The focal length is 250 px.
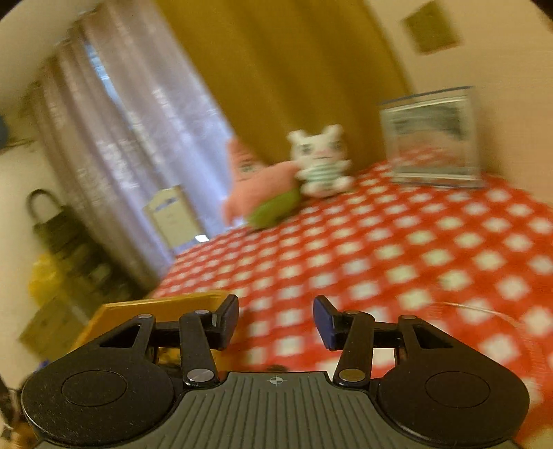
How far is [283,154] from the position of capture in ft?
2.18

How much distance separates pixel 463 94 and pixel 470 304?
0.32m

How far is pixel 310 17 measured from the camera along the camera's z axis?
47.3 cm

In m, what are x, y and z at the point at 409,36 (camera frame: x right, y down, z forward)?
(0.291, -0.442, 0.377)

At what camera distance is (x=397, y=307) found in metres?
0.27

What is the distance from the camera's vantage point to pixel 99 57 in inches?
46.46

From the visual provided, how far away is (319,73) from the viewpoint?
55.4 centimetres

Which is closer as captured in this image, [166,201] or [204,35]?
[204,35]

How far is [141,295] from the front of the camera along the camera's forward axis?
6.980 ft

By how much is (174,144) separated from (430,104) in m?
1.52

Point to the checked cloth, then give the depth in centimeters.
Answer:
(397, 255), 33.9 centimeters

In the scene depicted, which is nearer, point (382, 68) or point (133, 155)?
point (382, 68)

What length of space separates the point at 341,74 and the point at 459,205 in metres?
0.44

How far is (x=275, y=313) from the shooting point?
0.38m

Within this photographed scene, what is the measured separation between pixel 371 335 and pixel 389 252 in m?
0.31

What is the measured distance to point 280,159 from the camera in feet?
2.21

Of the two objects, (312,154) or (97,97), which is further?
(97,97)

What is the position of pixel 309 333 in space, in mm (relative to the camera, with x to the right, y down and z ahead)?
(42, 121, 309)

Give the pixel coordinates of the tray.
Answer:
(155, 309)
